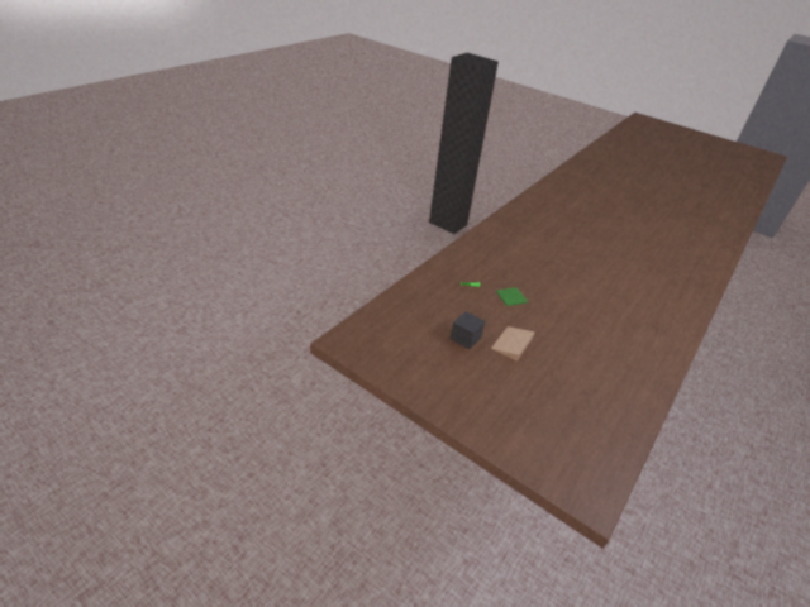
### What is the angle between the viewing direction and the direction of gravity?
~51°

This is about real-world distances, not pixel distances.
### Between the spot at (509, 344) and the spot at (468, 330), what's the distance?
~4 in

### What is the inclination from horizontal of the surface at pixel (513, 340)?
~16°

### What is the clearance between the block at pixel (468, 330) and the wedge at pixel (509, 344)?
~1 in

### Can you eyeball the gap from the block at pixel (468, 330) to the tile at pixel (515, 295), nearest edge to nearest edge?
~5 in

